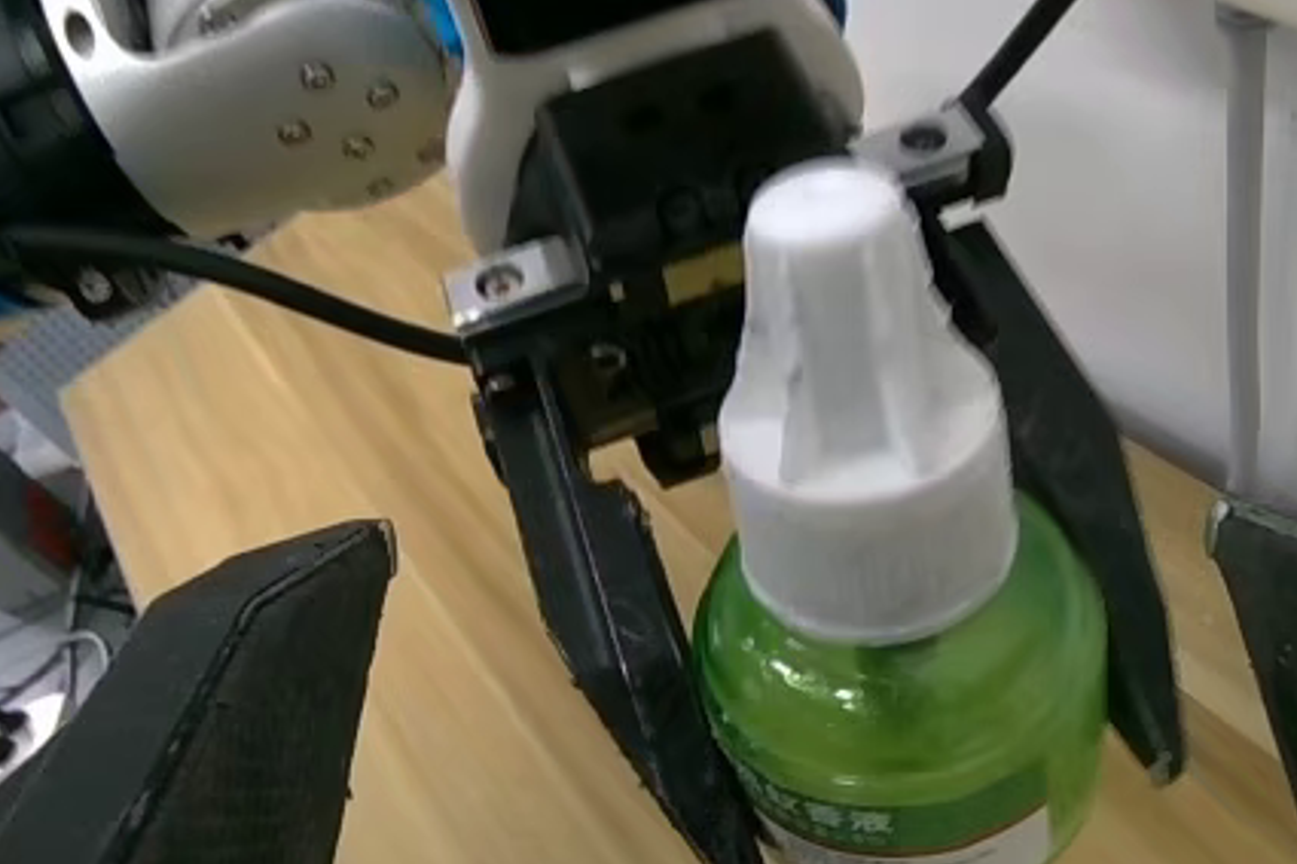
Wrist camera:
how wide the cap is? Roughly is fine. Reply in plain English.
The cap: about 2 cm.
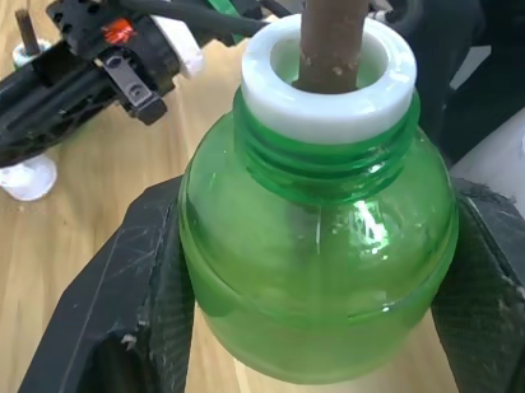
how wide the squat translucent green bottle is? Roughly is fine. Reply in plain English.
The squat translucent green bottle: about 4 cm.
